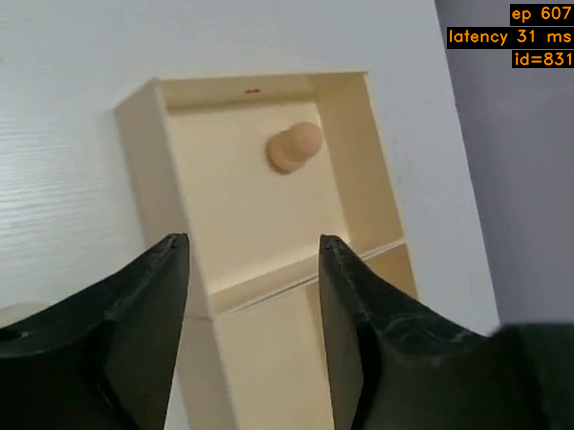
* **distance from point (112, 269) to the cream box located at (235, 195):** 12.5 centimetres
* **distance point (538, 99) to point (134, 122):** 56.3 centimetres
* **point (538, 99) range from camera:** 68.1 centimetres
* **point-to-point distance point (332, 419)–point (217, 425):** 15.5 centimetres
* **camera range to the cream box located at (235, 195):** 44.1 centimetres
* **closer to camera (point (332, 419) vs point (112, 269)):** point (112, 269)
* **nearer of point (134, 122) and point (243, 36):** point (134, 122)
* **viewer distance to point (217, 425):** 36.5 centimetres
